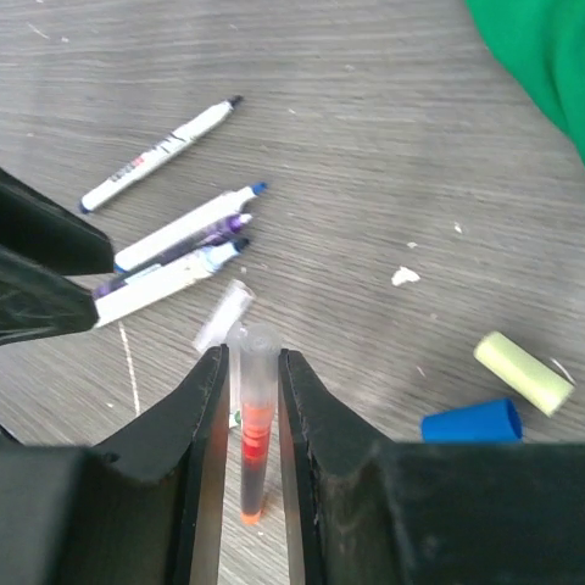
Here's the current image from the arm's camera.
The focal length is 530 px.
[request] what depth is the purple pen at
[reply] The camera sees the purple pen at a depth of 10.2 inches.
[request] what depth is the blue cap @ x=483, y=423 at
[reply] The camera sees the blue cap @ x=483, y=423 at a depth of 6.9 inches.
[request] what depth is the yellow cap @ x=540, y=384 at
[reply] The camera sees the yellow cap @ x=540, y=384 at a depth of 6.6 inches.
[request] Would you say the yellow cap @ x=540, y=384 is left or right of the gripper?
[reply] In this image, the yellow cap @ x=540, y=384 sits on the gripper's right.
[request] I need to line up with the purple pen. How far sideways?
[reply] Taken left-right from the claw, the purple pen is located 0.7 inches left.
[request] Say whether the blue cap @ x=483, y=423 is left of the gripper. Yes or no?
[reply] no
